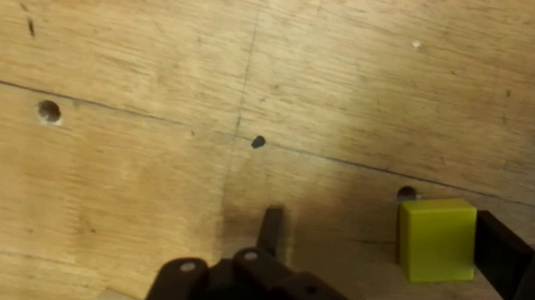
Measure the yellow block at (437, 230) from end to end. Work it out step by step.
True span ~ 3.5 cm
Opposite edges: (437, 199), (437, 281)
Span in pixels = 281 - 199 = 82 px
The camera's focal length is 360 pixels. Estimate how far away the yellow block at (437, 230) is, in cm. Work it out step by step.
Distance from the camera = focal length * true span / span in pixels = 360 * 3.5 / 82 = 15.4 cm
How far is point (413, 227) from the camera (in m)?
0.14
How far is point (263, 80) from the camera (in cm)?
14.7
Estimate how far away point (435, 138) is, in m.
0.15
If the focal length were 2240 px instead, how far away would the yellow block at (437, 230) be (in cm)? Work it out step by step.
Distance from the camera = focal length * true span / span in pixels = 2240 * 3.5 / 82 = 95.6 cm
